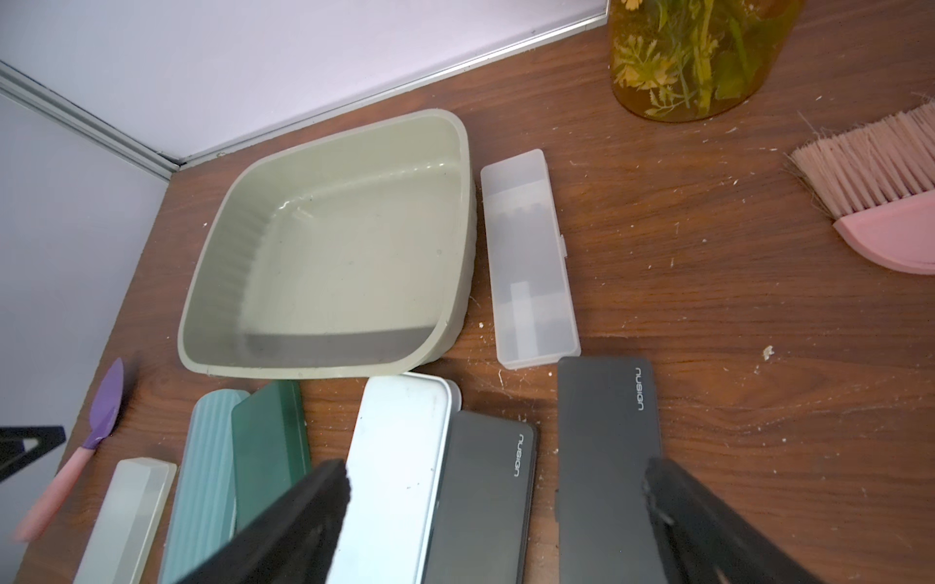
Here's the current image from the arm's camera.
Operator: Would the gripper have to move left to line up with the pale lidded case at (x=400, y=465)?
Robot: Yep
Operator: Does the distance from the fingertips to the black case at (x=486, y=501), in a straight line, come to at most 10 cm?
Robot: Nope
